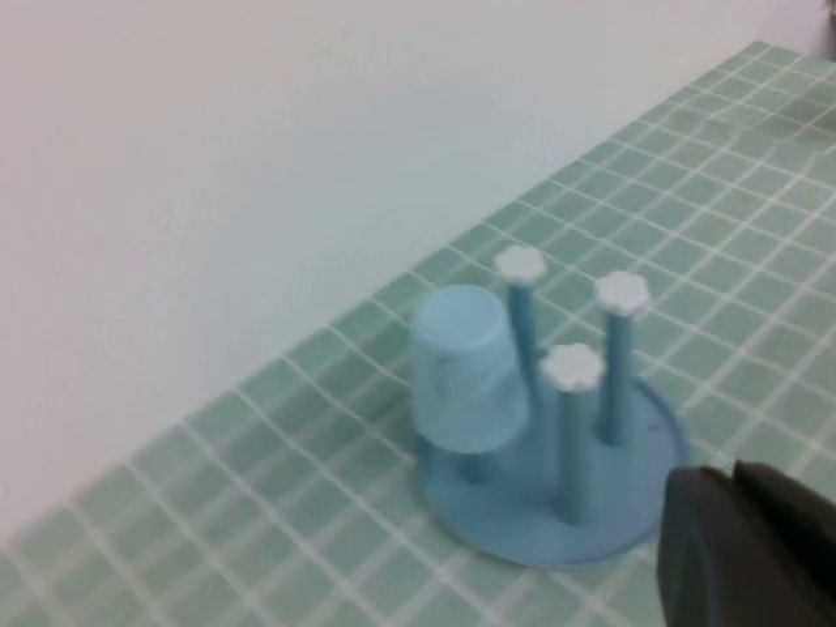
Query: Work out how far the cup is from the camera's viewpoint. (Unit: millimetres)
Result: 457
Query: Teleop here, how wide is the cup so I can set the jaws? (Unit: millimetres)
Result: 64
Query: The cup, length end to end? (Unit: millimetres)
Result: 101
